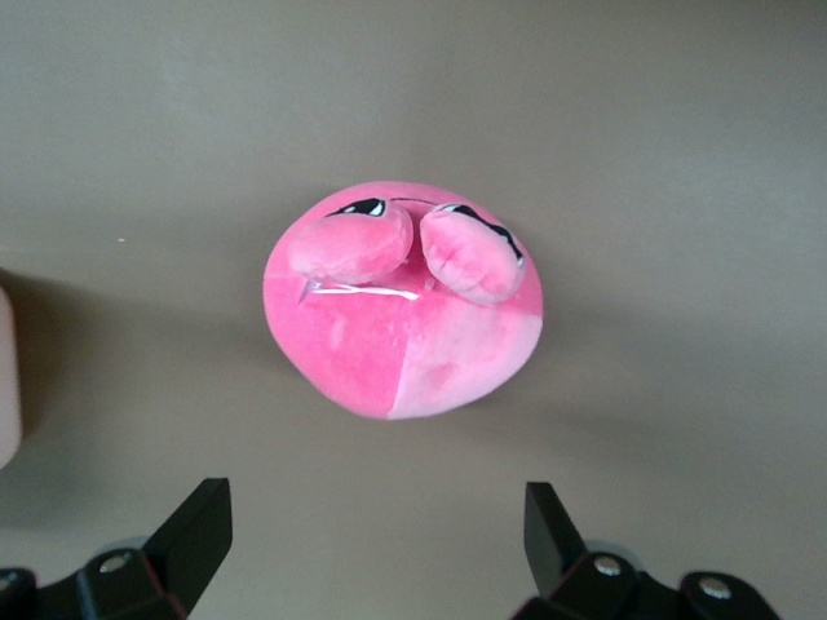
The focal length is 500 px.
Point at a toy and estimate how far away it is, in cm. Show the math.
Pixel: (9, 397)
Opposite edges: (10, 308), (10, 457)
Apparent size = 457 - 308 = 149 px
Real size: about 13.2 cm
Distance from the camera = focal length * real size / apparent size = 500 * 13.2 / 149 = 44.3 cm
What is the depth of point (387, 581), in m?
0.470
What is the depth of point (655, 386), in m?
0.413
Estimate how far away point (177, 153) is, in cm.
38.9
